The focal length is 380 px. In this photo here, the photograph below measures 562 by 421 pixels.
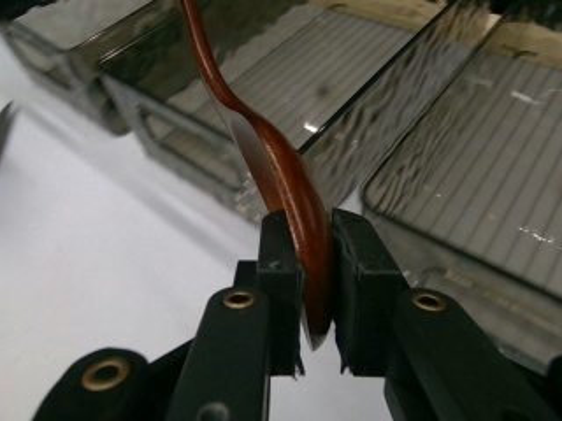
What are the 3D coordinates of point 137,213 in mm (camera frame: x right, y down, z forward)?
(-96, 2, 253)

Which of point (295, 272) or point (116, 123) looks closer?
point (295, 272)

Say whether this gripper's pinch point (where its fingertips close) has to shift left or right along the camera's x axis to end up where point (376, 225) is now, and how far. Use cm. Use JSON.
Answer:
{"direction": "right", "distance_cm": 3.1}

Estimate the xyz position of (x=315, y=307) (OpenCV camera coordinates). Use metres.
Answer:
(0.007, 0.021, 0.082)

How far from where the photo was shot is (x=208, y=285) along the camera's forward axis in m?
0.216

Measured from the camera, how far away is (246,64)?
331mm

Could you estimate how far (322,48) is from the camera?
34.2 cm

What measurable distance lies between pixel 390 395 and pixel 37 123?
1.184 ft

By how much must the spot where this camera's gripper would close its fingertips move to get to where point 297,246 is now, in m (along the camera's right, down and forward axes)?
(-0.003, 0.001, -0.030)

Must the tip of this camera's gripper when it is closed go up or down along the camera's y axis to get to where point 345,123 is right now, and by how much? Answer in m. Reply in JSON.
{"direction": "up", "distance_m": 0.049}

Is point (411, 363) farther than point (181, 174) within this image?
No

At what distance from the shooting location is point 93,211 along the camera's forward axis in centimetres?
25.9

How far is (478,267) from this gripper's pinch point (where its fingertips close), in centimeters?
6.3

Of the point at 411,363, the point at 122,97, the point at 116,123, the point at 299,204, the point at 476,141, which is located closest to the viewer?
the point at 411,363

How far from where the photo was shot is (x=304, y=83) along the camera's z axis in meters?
0.315

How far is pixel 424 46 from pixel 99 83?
214 mm

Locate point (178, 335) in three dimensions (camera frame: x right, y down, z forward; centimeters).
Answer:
(-5.4, 6.6, 20.1)

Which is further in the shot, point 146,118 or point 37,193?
point 37,193

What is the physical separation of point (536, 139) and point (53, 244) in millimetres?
324

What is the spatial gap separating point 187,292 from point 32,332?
90 millimetres

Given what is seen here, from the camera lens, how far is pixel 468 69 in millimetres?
203

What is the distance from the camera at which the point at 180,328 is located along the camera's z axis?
0.666 feet

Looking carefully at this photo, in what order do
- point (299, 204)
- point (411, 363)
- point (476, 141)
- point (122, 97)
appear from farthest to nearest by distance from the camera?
point (476, 141)
point (122, 97)
point (299, 204)
point (411, 363)

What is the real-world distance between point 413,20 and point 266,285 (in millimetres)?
348

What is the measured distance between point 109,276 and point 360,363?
0.633 ft

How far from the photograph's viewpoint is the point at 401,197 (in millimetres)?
218

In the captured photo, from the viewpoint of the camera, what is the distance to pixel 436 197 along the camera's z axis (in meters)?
0.234
